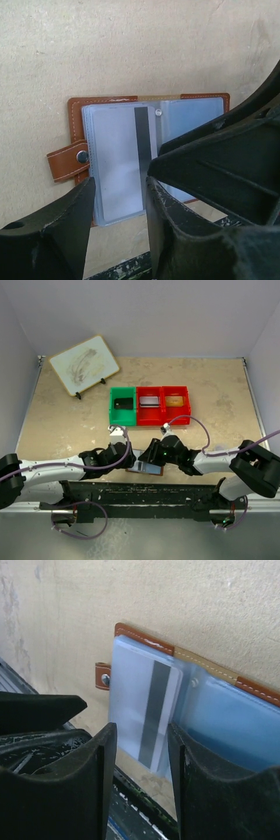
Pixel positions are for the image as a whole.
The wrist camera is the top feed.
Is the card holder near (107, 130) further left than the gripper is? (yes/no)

Yes

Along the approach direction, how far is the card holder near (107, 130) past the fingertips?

4.6 centimeters

